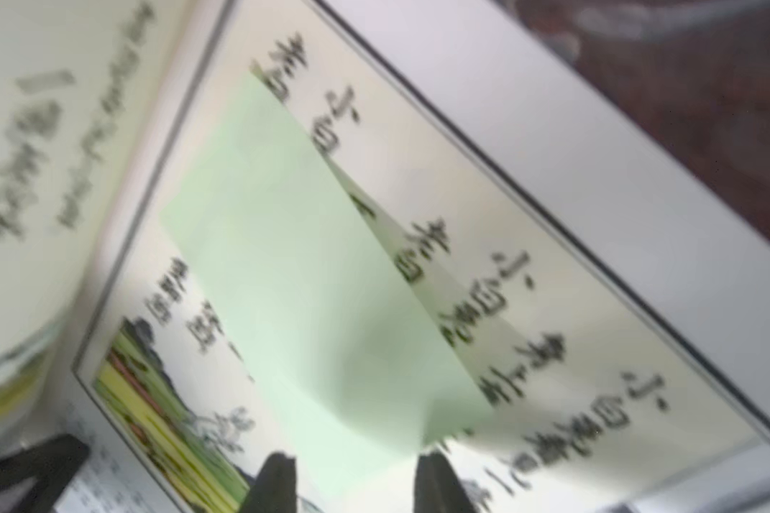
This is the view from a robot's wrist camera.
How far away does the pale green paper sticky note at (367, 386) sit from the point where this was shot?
11.1 centimetres
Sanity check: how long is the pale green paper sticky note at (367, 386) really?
8.2 centimetres
